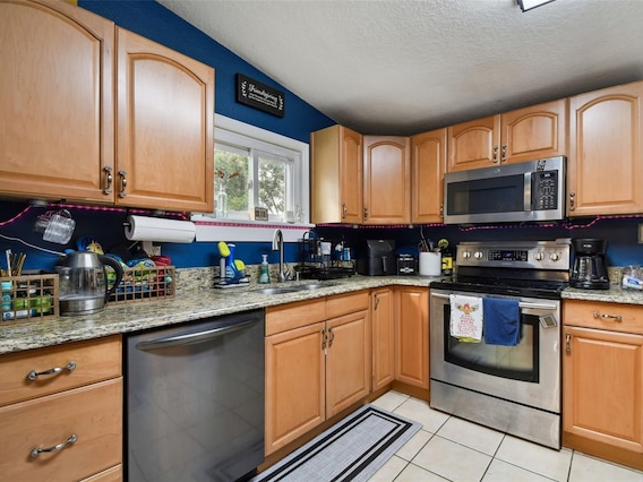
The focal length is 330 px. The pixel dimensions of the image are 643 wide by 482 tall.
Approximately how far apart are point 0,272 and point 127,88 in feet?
2.87

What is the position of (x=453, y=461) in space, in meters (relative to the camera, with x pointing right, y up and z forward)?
(0.72, -1.20, 1.78)

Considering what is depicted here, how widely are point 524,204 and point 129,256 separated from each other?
2490 mm

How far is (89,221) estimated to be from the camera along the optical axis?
1.64 metres

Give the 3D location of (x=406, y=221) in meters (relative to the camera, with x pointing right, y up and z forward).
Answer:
(0.76, 0.17, 2.90)

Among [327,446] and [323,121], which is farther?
[323,121]

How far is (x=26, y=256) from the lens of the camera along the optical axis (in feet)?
4.75

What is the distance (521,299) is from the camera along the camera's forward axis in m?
1.97

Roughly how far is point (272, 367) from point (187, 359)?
483 millimetres

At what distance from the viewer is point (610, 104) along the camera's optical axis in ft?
6.49

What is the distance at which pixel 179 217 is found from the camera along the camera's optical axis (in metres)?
1.94

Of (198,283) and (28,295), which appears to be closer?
(28,295)

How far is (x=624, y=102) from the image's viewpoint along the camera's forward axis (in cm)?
194

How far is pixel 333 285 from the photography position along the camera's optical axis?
2239 millimetres

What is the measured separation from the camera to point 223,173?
89.5 inches

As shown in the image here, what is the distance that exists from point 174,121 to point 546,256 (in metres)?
2.56

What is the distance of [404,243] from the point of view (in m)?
3.25

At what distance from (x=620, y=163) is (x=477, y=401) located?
173 cm

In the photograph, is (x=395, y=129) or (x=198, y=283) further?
(x=395, y=129)

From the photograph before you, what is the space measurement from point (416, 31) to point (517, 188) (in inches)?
49.9

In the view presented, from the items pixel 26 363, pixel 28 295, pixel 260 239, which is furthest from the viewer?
pixel 260 239

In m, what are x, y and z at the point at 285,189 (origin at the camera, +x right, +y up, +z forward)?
(-0.29, 0.42, 2.70)

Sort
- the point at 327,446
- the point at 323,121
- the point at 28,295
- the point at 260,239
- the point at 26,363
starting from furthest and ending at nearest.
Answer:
the point at 323,121 → the point at 260,239 → the point at 327,446 → the point at 28,295 → the point at 26,363
